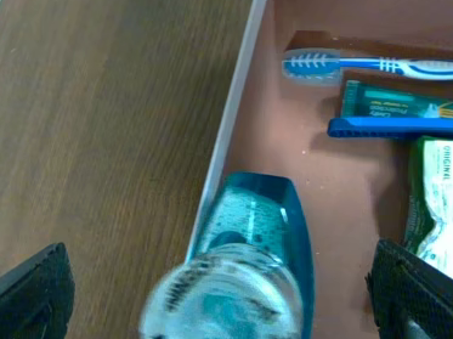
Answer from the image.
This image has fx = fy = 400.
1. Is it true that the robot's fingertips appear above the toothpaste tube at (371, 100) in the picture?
No.
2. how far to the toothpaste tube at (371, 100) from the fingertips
The fingertips are 173mm from the toothpaste tube at (371, 100).
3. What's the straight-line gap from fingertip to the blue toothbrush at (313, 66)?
About 174mm.
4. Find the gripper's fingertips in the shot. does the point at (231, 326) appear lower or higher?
The point at (231, 326) is lower in the shot.
